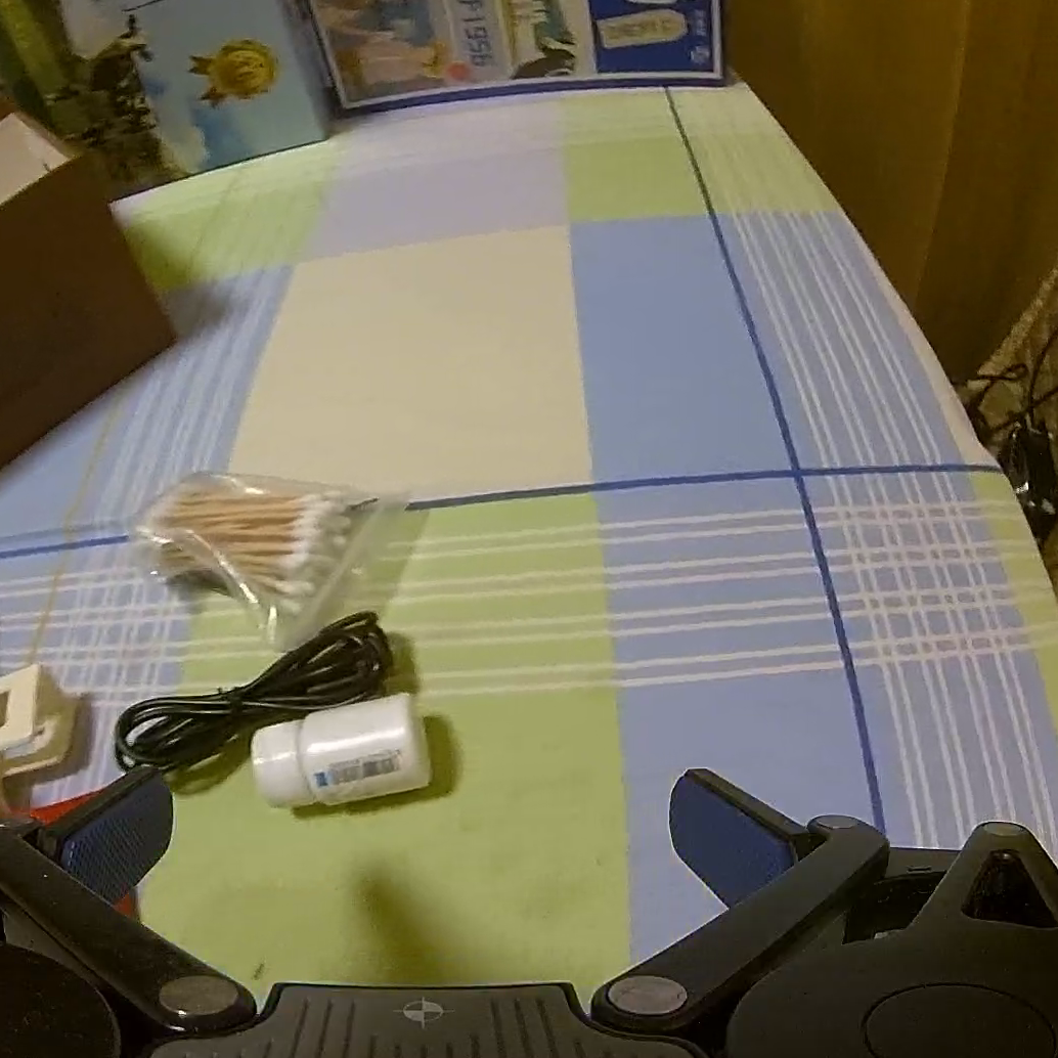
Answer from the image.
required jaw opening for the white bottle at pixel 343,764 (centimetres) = 3
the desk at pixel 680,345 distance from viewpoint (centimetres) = 29
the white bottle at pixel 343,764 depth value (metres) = 0.21
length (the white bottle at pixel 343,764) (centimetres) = 5
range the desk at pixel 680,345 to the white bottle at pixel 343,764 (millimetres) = 217
